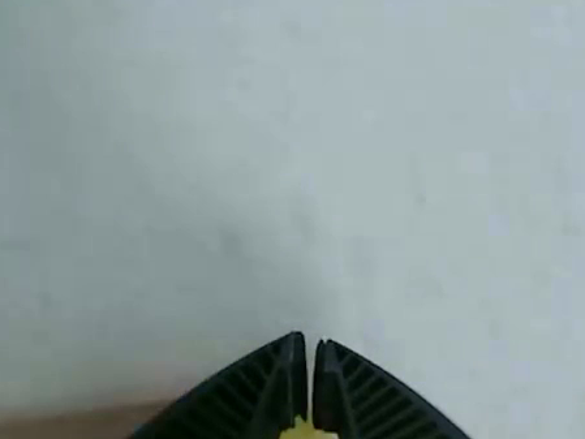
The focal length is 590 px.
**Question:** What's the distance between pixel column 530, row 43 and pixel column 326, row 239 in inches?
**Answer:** approximately 2.3 in

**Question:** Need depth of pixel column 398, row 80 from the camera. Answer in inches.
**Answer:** approximately 4.9 in

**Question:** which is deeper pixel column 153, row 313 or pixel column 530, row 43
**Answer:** pixel column 153, row 313

